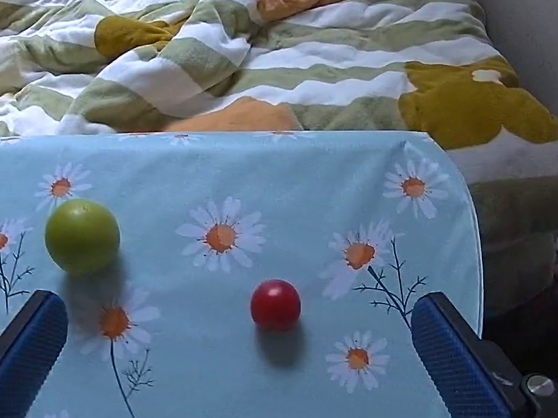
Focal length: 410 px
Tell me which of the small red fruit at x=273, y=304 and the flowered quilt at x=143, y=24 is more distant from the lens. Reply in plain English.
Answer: For the small red fruit at x=273, y=304 versus the flowered quilt at x=143, y=24, the deeper object is the flowered quilt.
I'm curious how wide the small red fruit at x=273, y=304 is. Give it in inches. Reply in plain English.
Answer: Side to side, the width of the small red fruit at x=273, y=304 is about 1.2 in.
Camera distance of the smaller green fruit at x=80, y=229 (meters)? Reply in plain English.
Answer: In this image, the depth of the smaller green fruit at x=80, y=229 is roughly 0.253 m.
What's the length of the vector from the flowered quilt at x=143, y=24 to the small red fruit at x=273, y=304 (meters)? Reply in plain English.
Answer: The real-world distance between the flowered quilt at x=143, y=24 and the small red fruit at x=273, y=304 is approximately 0.609 m.
